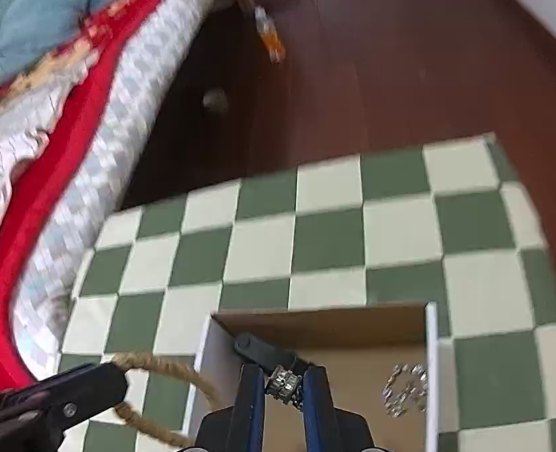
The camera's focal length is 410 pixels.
### What depth does the camera see the spot at [343, 8] at?
1. 104.9 cm 2. 178.3 cm 3. 302.8 cm
2.

### depth of the spot at [91, 235]
1. 118.5 cm 2. 63.0 cm
2.

### How far off is the spot at [409, 190] from the spot at [343, 8]?
1. 170.7 cm 2. 52.1 cm 3. 308.8 cm 4. 94.3 cm
1.

### The spot at [409, 190] and the spot at [383, 120]: how much farther off is the second one?
1. 37.7 cm 2. 76.4 cm 3. 53.7 cm
2.

### Distance of the spot at [256, 170] relative to the spot at [91, 235]?
1. 129.9 cm 2. 35.3 cm 3. 67.7 cm
3.

